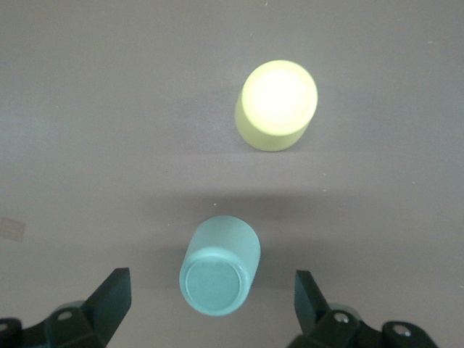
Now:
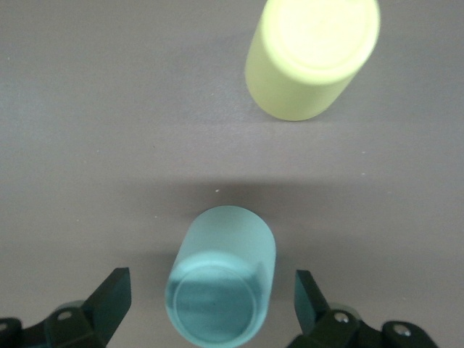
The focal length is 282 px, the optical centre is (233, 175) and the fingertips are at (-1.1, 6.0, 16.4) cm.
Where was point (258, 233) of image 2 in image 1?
[246, 235]
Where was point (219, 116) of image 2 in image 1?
[216, 148]
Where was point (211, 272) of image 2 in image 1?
[211, 262]
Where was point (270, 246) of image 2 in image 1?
[254, 245]
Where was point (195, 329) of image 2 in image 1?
[201, 301]
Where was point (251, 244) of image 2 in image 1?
[239, 243]
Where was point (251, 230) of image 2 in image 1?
[241, 233]
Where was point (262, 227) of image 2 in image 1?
[250, 231]
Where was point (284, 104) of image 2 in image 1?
[261, 143]
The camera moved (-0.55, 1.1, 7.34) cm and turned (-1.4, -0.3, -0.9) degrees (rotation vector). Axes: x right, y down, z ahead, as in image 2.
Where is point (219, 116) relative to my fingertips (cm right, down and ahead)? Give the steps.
Match in image 1: (216, 148)
Lens distortion: small
Corrected for the turn = (216, 148) rotated by (1.4, 0.3, 0.9) degrees = (218, 141)
Disparity in y = 141 − 116 = 25 px
Pixels from centre = 141 − 175 = -34 px
Depth = (focal length × move down − pixels from centre × move ahead) ÷ disparity = (282 × 1.1 − (-34) × 7.34) ÷ 25 = (310.2 − (-249.56)) ÷ 25 = 559.76 ÷ 25 = 22.4 cm
Right of the camera = (x − centre x) × depth ÷ focal length = (219 − 233) × 22.4 ÷ 282 = -1.1 cm
Down from the camera = (y − centre y) × depth ÷ focal length = (116 − 175) × 22.4 ÷ 282 = -4.7 cm
Offset = (right, down, depth) − fingertips = (-1.1, -4.7, 22.4) − (-1.1, 6.0, 16.4) = (0.0, -10.7, 6.0) cm
If I closed now, would that point be between the fingertips? no
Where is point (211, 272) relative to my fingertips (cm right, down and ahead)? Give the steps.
Match in image 1: (211, 262)
Lens distortion: small
Corrected for the turn = (211, 262) rotated by (1.4, 0.3, 0.9) degrees = (211, 254)
Disparity in y = 254 − 272 = -18 px
Pixels from centre = 254 − 175 = 79 px
Depth = (focal length × move down − pixels from centre × move ahead) ÷ disparity = (282 × 1.1 − 79 × 7.34) ÷ (-18) = (310.2 − 579.86) ÷ (-18) = -269.66 ÷ (-18) = 15.0 cm
Right of the camera = (x − centre x) × depth ÷ focal length = (211 − 233) × 15.0 ÷ 282 = -1.2 cm
Down from the camera = (y − centre y) × depth ÷ focal length = (272 − 175) × 15.0 ÷ 282 = 5.2 cm
Offset = (right, down, depth) − fingertips = (-1.2, 5.2, 15.0) − (-1.1, 6.0, 16.4) = (-0.1, -0.8, -1.4) cm
If I closed now, would that point be between the fingertips? yes
